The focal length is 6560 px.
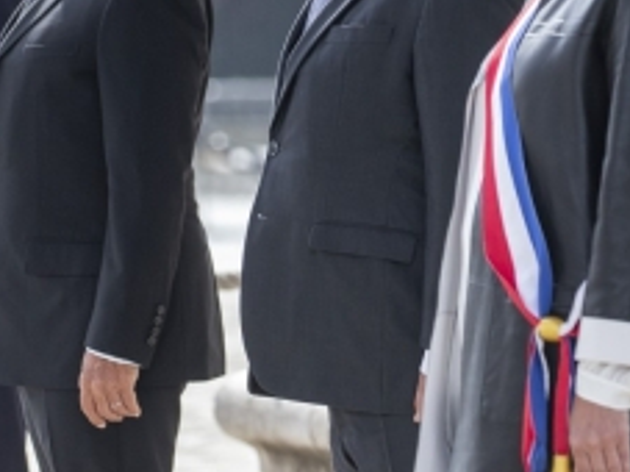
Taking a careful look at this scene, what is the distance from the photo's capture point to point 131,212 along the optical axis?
424 inches

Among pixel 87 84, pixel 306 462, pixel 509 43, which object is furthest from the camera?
pixel 306 462

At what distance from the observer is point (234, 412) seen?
14742 millimetres

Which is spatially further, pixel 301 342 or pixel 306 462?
pixel 306 462

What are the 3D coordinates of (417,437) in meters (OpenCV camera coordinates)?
(0.16, 0.31, 10.07)

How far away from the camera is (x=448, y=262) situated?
9.53 meters

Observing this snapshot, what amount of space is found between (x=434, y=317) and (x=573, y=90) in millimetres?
900

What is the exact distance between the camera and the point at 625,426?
8.77 metres

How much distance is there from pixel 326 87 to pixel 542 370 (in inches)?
50.5

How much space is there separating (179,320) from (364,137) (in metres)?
1.16

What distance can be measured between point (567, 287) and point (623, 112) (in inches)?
13.5

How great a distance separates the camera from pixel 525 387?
8981 millimetres

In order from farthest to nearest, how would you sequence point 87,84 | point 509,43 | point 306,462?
1. point 306,462
2. point 87,84
3. point 509,43

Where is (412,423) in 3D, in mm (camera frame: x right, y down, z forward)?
(149, 287, 10063)

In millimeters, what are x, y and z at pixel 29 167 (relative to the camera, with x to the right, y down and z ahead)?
(-482, -115, 11061)

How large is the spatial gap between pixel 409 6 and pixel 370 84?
0.44 feet

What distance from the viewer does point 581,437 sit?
8779mm

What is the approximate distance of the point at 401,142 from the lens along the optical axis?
10008mm

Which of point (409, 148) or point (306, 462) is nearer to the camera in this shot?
point (409, 148)

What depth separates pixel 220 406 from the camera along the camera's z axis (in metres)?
14.9

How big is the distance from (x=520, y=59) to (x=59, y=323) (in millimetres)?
2062
